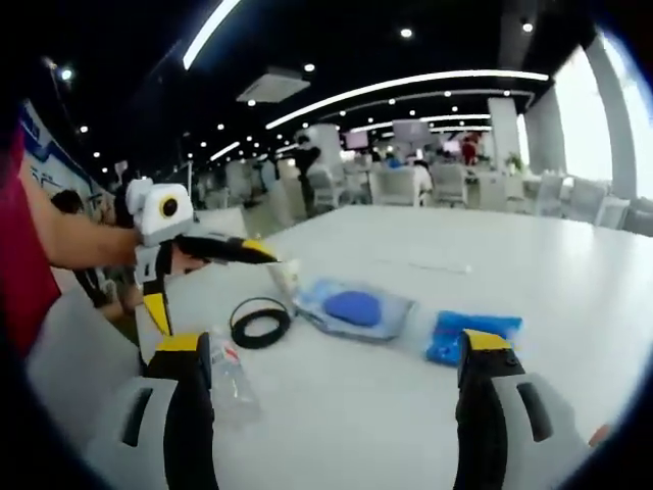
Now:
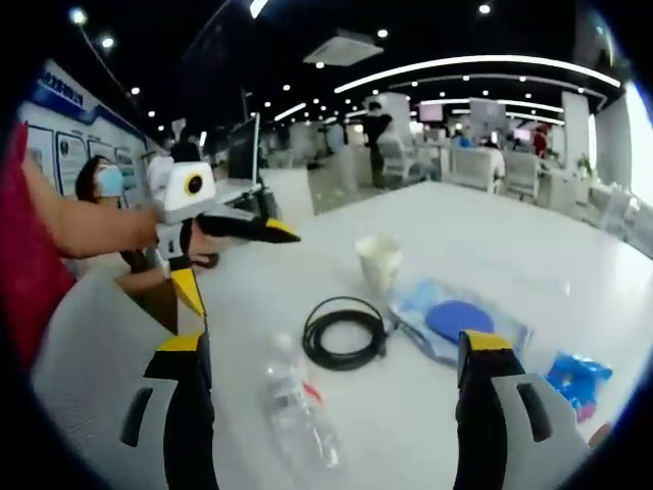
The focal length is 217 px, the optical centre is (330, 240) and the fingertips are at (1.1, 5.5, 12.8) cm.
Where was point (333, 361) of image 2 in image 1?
[251, 343]
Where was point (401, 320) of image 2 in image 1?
[301, 309]
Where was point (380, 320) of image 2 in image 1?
[285, 311]
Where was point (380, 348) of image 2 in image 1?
[285, 330]
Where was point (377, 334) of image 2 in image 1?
[282, 321]
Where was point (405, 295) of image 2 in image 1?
[306, 292]
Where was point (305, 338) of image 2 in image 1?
[232, 333]
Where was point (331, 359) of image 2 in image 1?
[249, 341]
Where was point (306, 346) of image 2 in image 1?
[233, 337]
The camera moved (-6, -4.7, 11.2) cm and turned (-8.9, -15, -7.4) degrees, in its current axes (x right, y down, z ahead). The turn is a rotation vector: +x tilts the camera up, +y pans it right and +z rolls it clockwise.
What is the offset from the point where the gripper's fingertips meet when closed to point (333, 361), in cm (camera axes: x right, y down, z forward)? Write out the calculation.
Match in image 1: (251, 343)
Lens distortion: large, but it has little effect on this depth
With the camera's turn undone = (251, 343) rotated by (8.9, 15, 7.4) degrees = (304, 293)
Parallax in y = 293 - 361 = -68 px
Pixels from centre = 293 - 240 = 53 px
Depth = (focal length · move down - pixels from centre · move ahead) / parallax = (217 · (-4.7) - 53 · 11.2) / (-68) = (-1019.9 - 593.6) / (-68) = -1613.5 / (-68) = 23.7 cm
Right of the camera ≈ 0.3 cm
Down from the camera ≈ 14.9 cm
Offset = (right, down, depth) - fingertips = (0.3, 14.9, 23.7) - (1.1, 5.5, 12.8) = (-0.8, 9.4, 10.9) cm
If I closed now, would that point be between the fingertips? no
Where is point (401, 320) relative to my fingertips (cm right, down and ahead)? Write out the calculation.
Match in image 1: (301, 309)
Lens distortion: too large to triangulate
Estimated depth ≈ 27.4 cm
Right of the camera ≈ 9.8 cm
Down from the camera ≈ 10.9 cm
Offset = (right, down, depth) - fingertips = (9.8, 10.9, 27.4) - (1.1, 5.5, 12.8) = (8.7, 5.4, 14.6) cm
If I closed now, would that point be between the fingertips? no
